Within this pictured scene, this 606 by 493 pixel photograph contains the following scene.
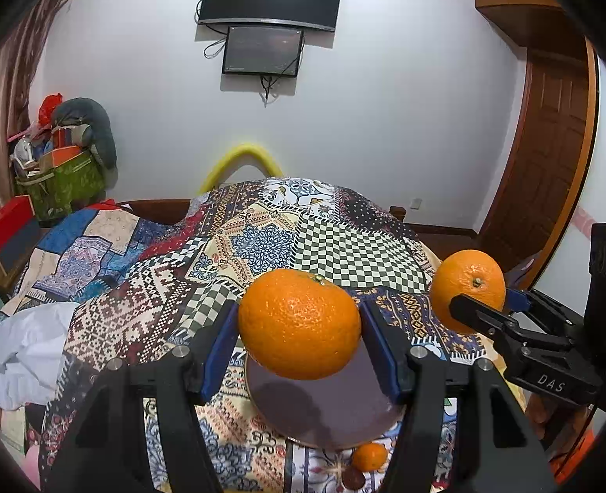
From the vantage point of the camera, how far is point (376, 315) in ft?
0.329

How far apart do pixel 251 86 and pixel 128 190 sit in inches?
40.06

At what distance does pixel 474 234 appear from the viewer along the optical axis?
193.6 cm

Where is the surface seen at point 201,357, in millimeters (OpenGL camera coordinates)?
(-35, -39, -72)

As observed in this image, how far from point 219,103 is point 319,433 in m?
1.402

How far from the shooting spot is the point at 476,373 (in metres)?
0.057

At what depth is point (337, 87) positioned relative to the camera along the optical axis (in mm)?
1131

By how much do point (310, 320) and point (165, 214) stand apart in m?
0.855

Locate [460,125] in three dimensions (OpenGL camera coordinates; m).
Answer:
(1.149, 0.879, -1.314)

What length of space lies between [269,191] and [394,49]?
1.282 m

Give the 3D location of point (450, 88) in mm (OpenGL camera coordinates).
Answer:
(1014, 1072, -1146)

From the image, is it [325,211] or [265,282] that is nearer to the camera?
[265,282]

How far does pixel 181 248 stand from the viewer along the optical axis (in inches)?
17.77

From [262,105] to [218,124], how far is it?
0.262 metres

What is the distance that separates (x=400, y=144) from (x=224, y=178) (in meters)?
1.136

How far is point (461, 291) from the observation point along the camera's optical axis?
140 millimetres

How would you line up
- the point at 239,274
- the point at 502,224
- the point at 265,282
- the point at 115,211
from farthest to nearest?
the point at 502,224, the point at 115,211, the point at 239,274, the point at 265,282

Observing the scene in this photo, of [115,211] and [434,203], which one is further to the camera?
[434,203]

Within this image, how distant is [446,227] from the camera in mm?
1884

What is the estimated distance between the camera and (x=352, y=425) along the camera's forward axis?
0.634 feet

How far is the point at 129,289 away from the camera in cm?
27.8

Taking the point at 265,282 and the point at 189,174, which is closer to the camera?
the point at 265,282

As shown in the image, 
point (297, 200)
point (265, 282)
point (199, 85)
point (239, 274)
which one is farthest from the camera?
point (199, 85)
